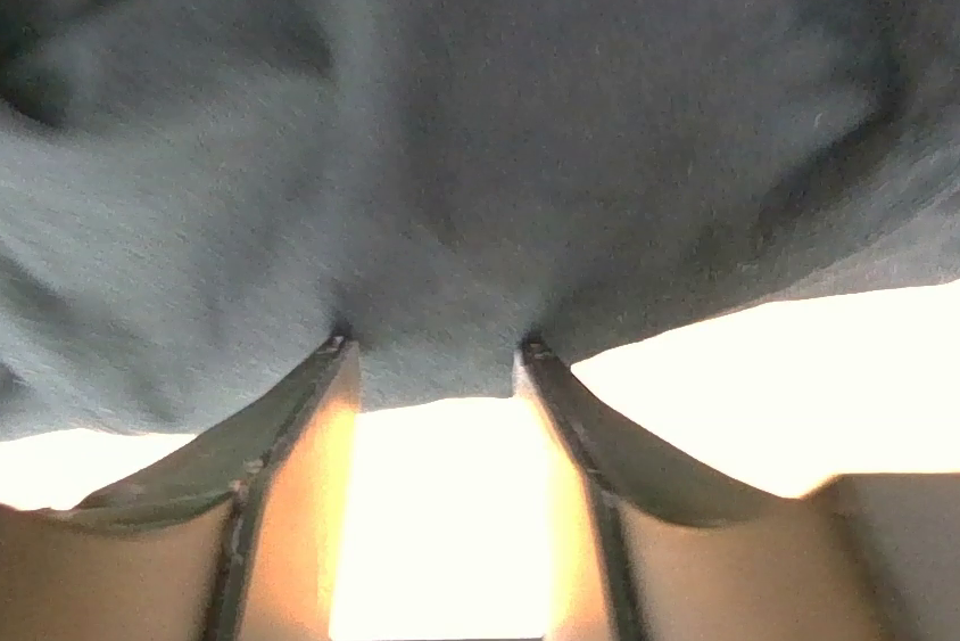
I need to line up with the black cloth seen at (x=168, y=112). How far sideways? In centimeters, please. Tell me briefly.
4.7 cm to the left.
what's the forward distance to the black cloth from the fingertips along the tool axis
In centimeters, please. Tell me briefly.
Roughly 2.2 cm.
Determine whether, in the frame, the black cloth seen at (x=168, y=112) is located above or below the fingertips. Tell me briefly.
In the frame, the black cloth seen at (x=168, y=112) is above the fingertips.
